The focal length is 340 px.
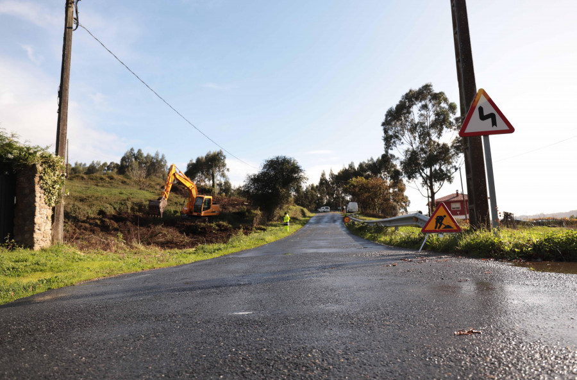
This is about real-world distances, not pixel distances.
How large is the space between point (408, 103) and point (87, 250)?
36853mm

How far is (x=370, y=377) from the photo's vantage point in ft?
6.50

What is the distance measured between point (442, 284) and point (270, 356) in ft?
9.86

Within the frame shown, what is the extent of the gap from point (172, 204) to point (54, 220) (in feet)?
82.3

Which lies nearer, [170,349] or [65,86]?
[170,349]

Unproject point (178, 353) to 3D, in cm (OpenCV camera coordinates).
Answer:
(-82, 122, 250)

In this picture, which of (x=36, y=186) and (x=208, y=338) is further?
(x=36, y=186)

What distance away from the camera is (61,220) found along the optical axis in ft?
39.5

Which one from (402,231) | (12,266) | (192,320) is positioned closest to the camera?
(192,320)

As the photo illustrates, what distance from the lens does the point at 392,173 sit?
43344 millimetres

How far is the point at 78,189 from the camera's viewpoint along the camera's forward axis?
33812 millimetres

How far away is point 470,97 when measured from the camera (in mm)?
8914

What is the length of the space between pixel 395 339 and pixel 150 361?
181cm

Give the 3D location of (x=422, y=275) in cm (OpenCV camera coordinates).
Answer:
(208, 133, 519)

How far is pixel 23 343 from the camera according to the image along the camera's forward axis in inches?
115

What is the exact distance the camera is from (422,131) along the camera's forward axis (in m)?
38.7

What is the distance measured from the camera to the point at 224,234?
81.8ft

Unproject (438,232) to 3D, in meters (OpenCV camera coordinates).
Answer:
(4.00, 1.14, 8.93)

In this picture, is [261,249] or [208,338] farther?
[261,249]

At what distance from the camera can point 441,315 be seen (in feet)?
10.2

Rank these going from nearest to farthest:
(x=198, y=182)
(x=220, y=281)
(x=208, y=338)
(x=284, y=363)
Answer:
(x=284, y=363), (x=208, y=338), (x=220, y=281), (x=198, y=182)

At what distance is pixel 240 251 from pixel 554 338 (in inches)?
487

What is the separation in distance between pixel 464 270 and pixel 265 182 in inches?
1485
